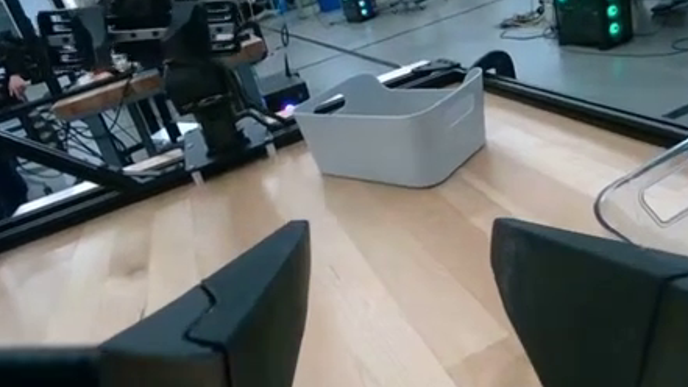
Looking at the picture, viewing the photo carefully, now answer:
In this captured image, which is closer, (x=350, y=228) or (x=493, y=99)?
(x=350, y=228)

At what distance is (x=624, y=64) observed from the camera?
2.97 meters

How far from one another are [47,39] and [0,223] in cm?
34.2

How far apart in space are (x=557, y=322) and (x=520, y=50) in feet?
13.28

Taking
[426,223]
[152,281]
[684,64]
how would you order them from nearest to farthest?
[426,223] → [152,281] → [684,64]

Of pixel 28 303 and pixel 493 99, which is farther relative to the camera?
pixel 493 99

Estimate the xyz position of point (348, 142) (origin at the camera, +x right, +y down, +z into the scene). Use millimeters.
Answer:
(5, -55, 542)

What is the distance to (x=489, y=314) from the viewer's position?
33.6cm

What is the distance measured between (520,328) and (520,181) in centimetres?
40.0

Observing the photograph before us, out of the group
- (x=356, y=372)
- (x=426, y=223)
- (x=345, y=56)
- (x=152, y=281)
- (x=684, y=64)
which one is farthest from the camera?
(x=345, y=56)

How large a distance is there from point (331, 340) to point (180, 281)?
0.19 metres

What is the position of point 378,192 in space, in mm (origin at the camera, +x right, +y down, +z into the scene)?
(36, -2, 530)

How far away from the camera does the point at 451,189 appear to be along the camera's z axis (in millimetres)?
495

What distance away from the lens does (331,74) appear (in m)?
4.16

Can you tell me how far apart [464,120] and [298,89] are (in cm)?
230.7

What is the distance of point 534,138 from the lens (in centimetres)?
53.9

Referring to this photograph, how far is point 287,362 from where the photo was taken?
0.09 meters

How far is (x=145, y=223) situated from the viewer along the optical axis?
24.67 inches

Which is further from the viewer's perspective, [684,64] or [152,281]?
[684,64]

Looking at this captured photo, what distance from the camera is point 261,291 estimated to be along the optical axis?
0.07 metres

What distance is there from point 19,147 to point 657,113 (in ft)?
8.41

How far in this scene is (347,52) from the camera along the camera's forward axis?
4622 millimetres

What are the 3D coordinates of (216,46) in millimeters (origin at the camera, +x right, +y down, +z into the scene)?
(-131, -152, 517)
